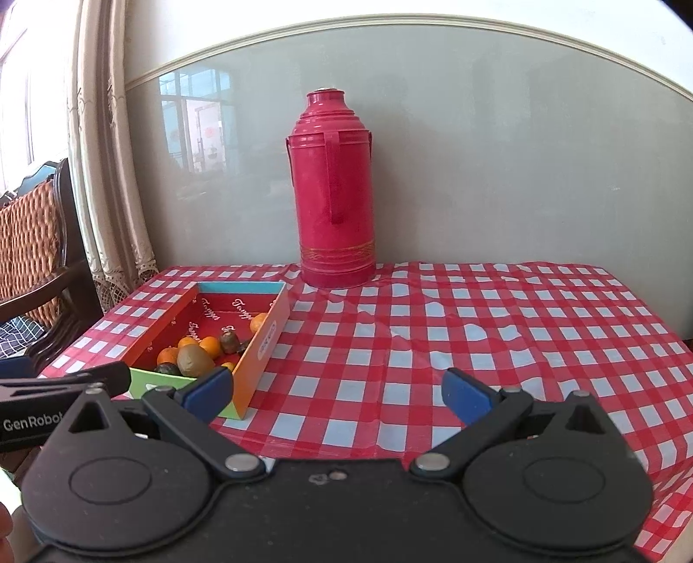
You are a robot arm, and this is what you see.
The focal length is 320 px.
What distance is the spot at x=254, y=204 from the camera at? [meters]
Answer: 0.717 m
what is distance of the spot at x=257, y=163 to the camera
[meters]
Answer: 0.673 m
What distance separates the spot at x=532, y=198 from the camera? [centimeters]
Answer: 59.6 cm
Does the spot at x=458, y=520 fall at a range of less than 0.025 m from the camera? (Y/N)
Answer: N
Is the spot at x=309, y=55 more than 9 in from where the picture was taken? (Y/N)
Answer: Y
